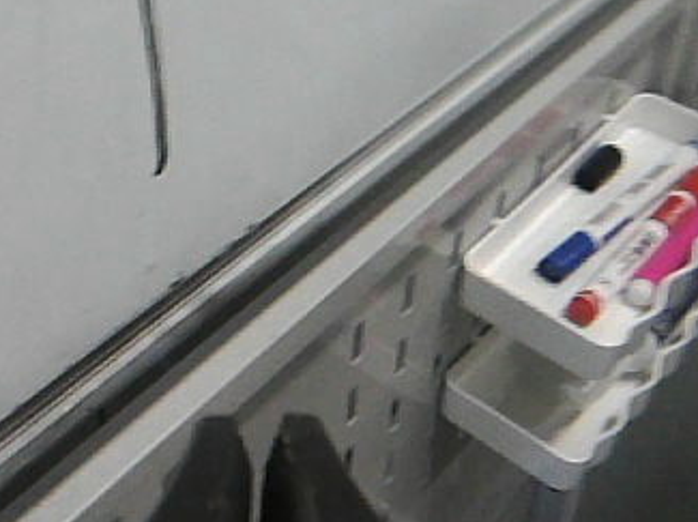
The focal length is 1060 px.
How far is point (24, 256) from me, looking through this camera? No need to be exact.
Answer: 26 cm
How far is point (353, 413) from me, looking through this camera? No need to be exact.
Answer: 50 cm
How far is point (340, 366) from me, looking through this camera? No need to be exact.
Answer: 46 cm
